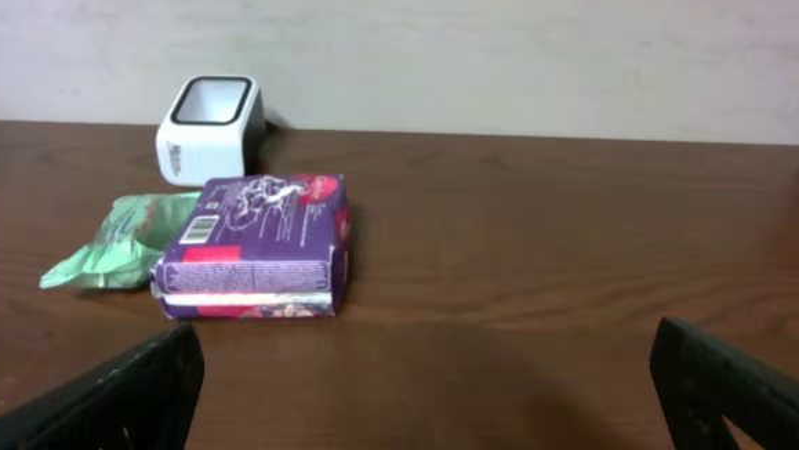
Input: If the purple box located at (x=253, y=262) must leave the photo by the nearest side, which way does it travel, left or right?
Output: left
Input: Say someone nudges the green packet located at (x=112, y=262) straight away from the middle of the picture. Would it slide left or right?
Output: left
